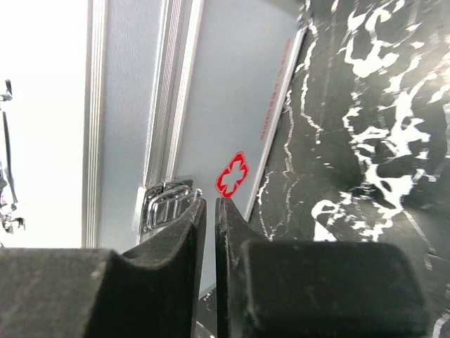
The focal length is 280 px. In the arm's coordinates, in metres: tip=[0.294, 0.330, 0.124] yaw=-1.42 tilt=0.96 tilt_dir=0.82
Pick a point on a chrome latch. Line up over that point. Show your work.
Chrome latch: at (167, 200)
Spot straight below the gripper: (296, 175)
Error right in the image: about -0.019 m
Error up in the image: about 0.001 m
Image right, in the arm's axes = (cos(yaw), sin(yaw)) = (cos(-1.42), sin(-1.42)) = (0.150, -0.989)
Image up, in the arm's axes = (-sin(yaw), cos(yaw)) = (0.989, 0.150)
Move = error right * image right + error up * image up = -0.019 * (0.150, -0.989) + 0.001 * (0.989, 0.150) = (-0.002, 0.019) m
New position = tip + move = (0.294, 0.330) + (-0.002, 0.019) = (0.292, 0.349) m
Length of the move = sqrt((-0.002)^2 + 0.019^2) = 0.019 m
Already lined up (within 0.02 m)? 0.019 < 0.02, so yes
